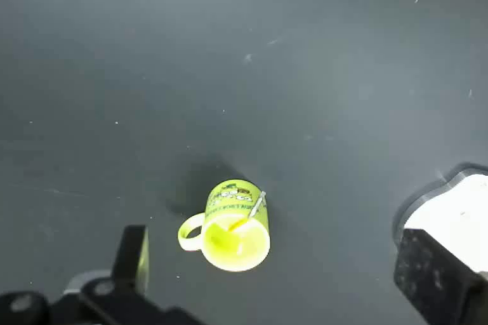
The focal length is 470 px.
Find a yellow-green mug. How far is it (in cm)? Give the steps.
Pixel: (235, 248)
Opposite edges: (206, 205), (265, 257)
Size in the image = sqrt((265 - 206)**2 + (257 - 205)**2) = 79 px
Physical size ~ 10.0 cm
Depth = focal length * physical size / size in the image = 470 * 10.0 / 79 = 59.5 cm
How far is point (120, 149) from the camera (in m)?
0.646
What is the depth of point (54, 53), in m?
0.593
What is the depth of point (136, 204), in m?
0.685
